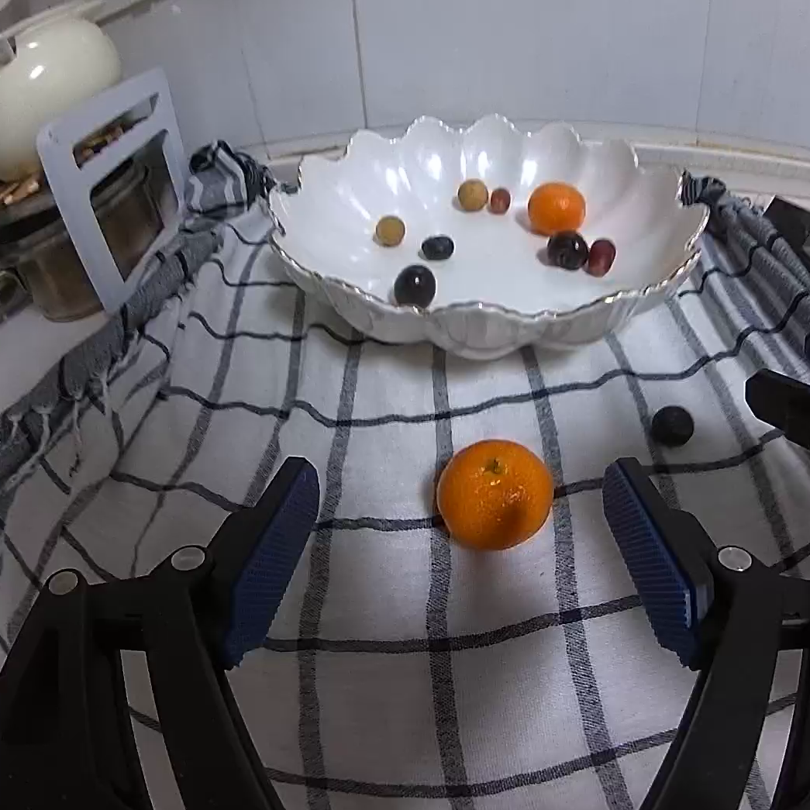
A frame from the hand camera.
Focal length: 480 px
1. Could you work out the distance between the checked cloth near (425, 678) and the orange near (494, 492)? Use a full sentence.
Measured in 3D, the distance from the checked cloth near (425, 678) to the orange near (494, 492) is 0.081 m.
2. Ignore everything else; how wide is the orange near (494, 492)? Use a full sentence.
The real width of the orange near (494, 492) is roughly 0.047 m.
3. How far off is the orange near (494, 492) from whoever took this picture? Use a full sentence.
The orange near (494, 492) appears at a camera distance of 0.176 m.
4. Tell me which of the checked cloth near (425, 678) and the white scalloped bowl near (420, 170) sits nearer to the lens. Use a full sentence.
Of the checked cloth near (425, 678) and the white scalloped bowl near (420, 170), the shallower in depth is the checked cloth.
